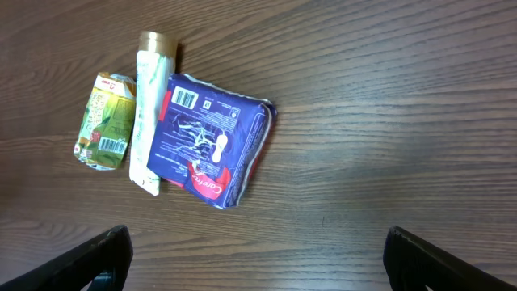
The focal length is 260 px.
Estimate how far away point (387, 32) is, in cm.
27.1
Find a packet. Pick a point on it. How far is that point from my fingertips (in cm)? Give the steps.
Where the fingertips would meet: pixel (255, 240), depth ≈ 9.5 cm
Packet: pixel (108, 118), depth ≈ 36.2 cm
Ahead = object depth - fingertip depth = 36.2 - 9.5 = 26.7 cm
Right of the fingertips ≈ -20.5 cm
Down from the fingertips ≈ -7.1 cm
Straight-line distance = √(ahead² + right² + down²) = √(26.7² + (-20.5)² + (-7.1)²) = 34.4 cm
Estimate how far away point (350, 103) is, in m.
0.28
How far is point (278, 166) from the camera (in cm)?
31.7
